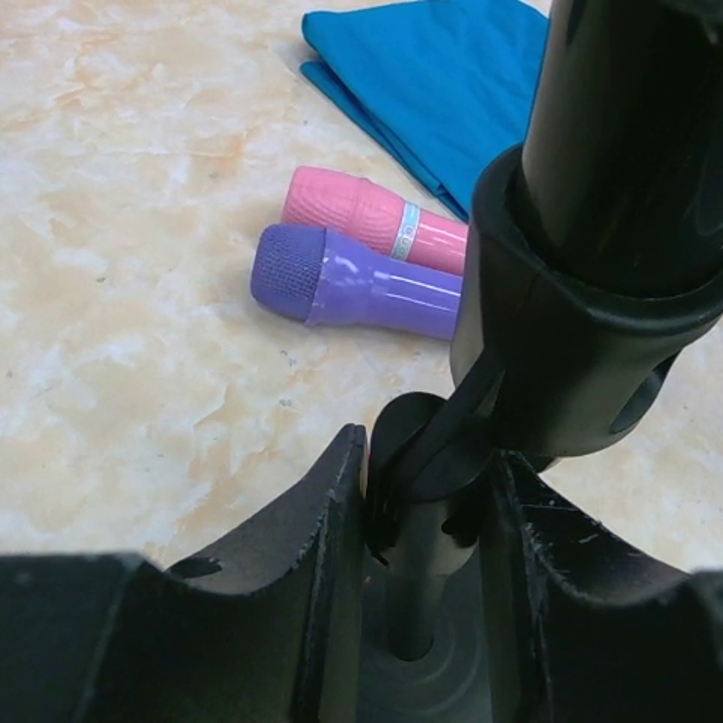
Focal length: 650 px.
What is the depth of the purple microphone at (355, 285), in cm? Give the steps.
Physical size ≈ 3.9 cm
Edges: (349, 325), (362, 244)
Size in the image = sqrt((362 - 349)^2 + (325 - 244)^2) = 82 px
Depth = focal length * physical size / size in the image = 650 * 3.9 / 82 = 30.9 cm
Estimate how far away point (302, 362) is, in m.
0.321
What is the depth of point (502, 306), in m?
0.097
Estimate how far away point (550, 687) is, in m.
0.063
